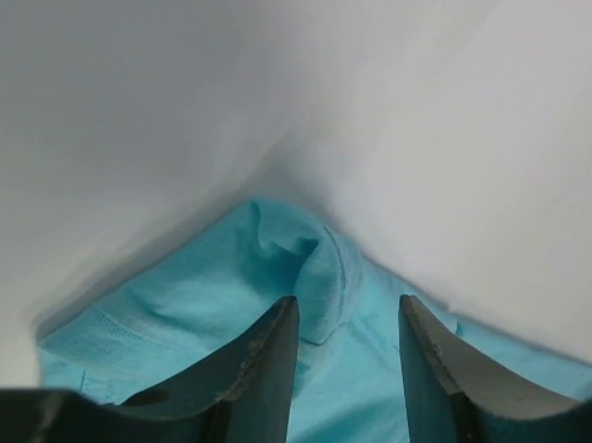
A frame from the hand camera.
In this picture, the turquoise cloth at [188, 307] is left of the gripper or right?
left
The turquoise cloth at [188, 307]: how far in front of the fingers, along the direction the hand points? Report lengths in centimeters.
0.5
